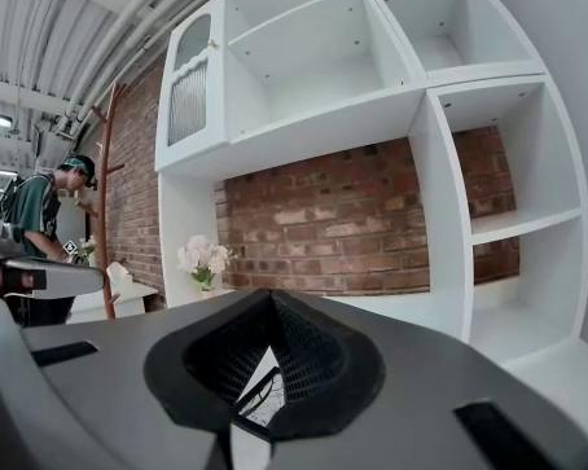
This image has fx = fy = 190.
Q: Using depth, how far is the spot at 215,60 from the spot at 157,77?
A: 1270 mm
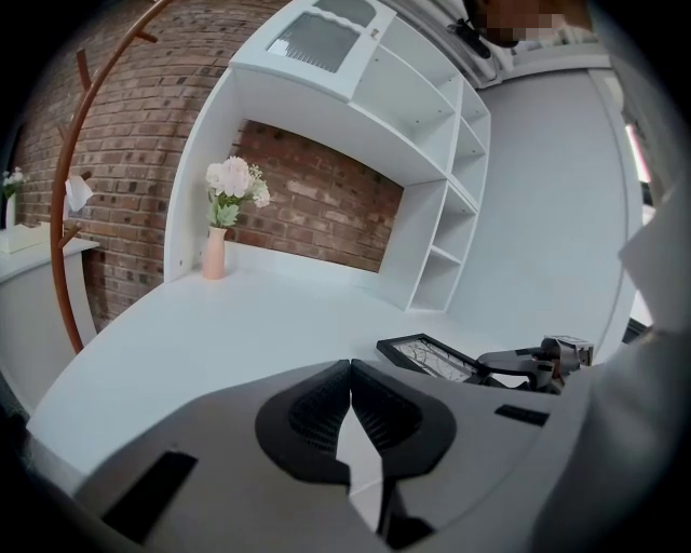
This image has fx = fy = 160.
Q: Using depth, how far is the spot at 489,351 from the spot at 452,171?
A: 892 mm
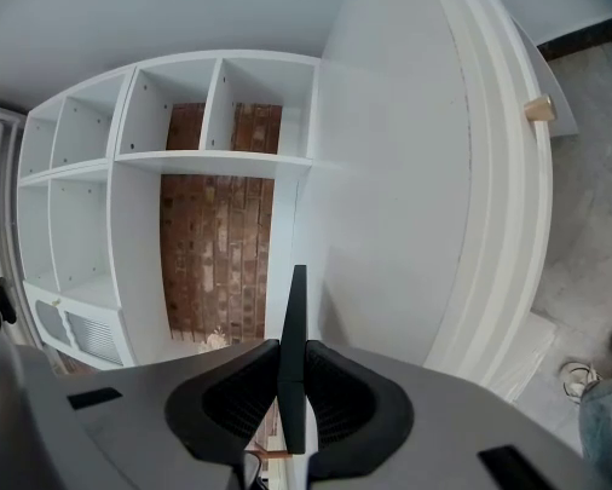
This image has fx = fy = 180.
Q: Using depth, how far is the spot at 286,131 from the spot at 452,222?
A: 645 mm
